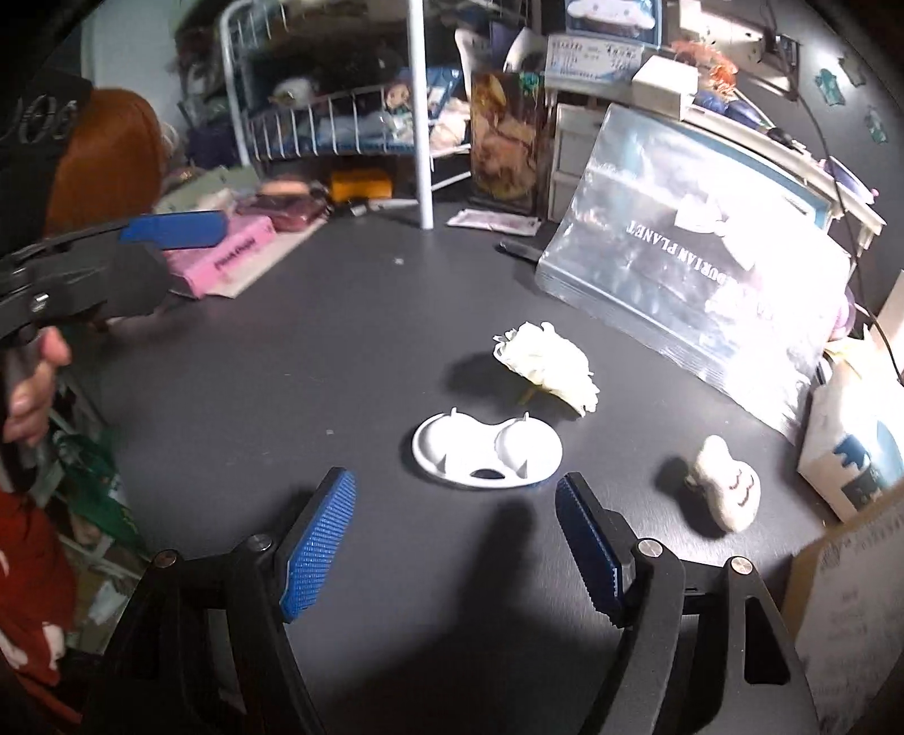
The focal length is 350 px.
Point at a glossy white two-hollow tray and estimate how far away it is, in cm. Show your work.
Position in the image: (485, 449)
Endpoints: (411, 444), (562, 456)
Span in the image = √((562 - 411)² + (456 - 444)²) = 151 px
True span ≈ 6.4 cm
Distance from the camera = focal length × true span / span in the image = 350 × 6.4 / 151 = 14.8 cm
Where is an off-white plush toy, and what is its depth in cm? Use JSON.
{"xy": [729, 485], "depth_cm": 10.9}
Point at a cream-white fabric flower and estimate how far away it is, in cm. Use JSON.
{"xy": [551, 368], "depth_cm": 14.7}
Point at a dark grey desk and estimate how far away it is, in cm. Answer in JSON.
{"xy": [338, 351], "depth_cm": 19.8}
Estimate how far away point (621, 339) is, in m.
0.199
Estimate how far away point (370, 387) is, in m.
0.179
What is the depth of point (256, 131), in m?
0.332
